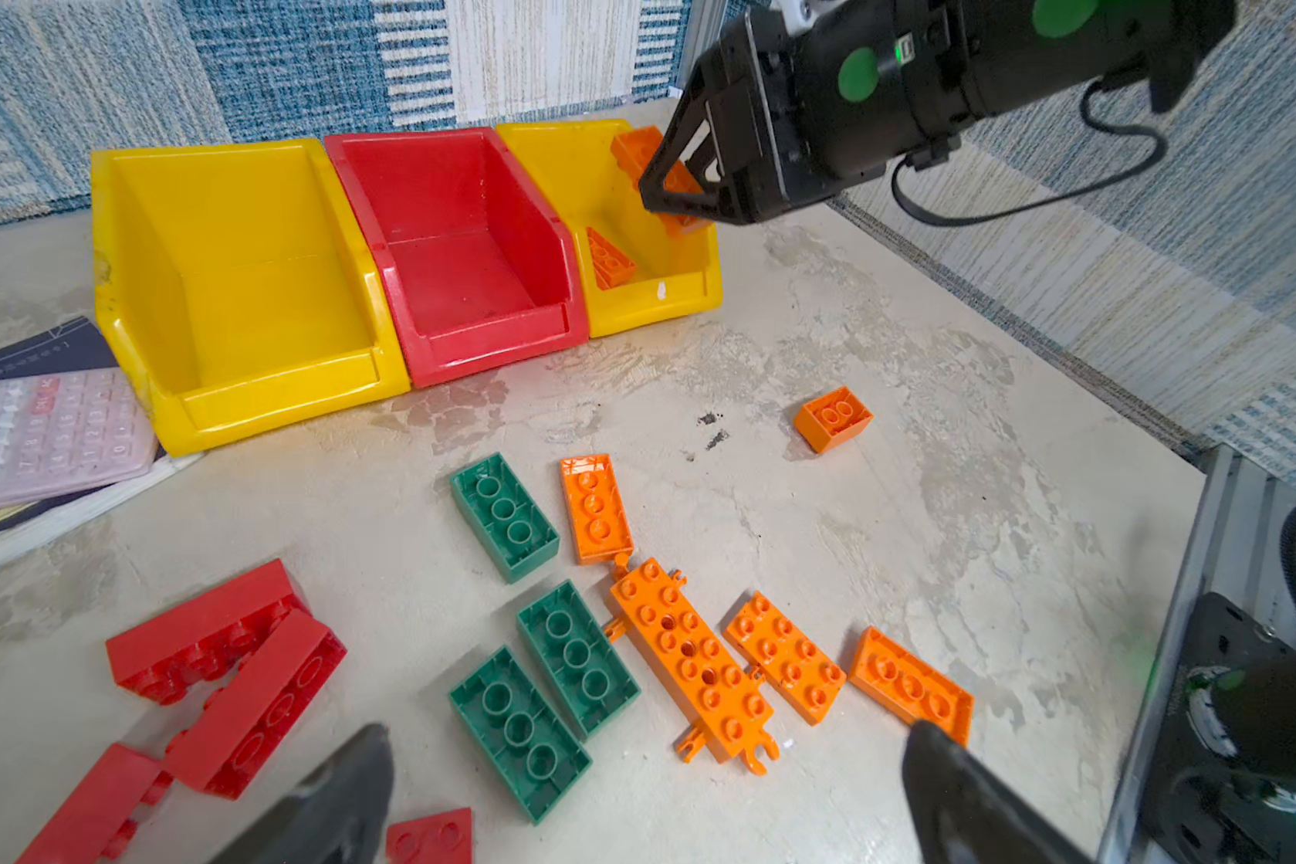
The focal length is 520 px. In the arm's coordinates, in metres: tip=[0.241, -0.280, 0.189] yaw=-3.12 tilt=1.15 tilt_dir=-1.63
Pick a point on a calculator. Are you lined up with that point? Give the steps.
Calculator: at (35, 438)
Going straight down, the gripper lands at: (570, 834)
Offset right in the picture ≈ -0.277 m
Offset up in the picture ≈ 0.145 m
Picture right, in the arm's axes = (cos(yaw), sin(yaw)) = (cos(-3.12), sin(-3.12)) = (-1.000, -0.022)
Picture up, in the arm's axes = (-sin(yaw), cos(yaw)) = (0.022, -1.000)
Move = offset right × picture right + offset up × picture up = -0.277 × (-1.000, -0.022) + 0.145 × (0.022, -1.000) = (0.280, -0.139) m
Target = tip + move = (0.241, -0.280) + (0.280, -0.139) = (0.521, -0.419) m
Length of the move = √(0.280² + (-0.139)²) = 0.313 m
Lined up (within 0.02 m)? 0.313 ≥ 0.02, so no
